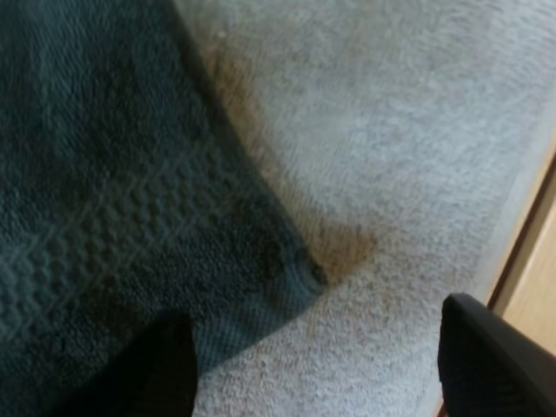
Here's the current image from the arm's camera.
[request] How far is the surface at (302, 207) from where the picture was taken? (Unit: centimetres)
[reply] 16.0 centimetres.
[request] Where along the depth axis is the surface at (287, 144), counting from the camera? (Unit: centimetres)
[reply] 15.6 centimetres.
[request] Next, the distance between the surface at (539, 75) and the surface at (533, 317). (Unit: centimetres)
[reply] 7.8 centimetres.
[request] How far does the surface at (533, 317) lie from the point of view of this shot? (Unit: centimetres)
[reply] 17.6 centimetres.
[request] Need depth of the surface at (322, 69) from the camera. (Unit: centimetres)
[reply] 15.2 centimetres.
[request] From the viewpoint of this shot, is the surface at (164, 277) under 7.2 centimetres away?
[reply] No.
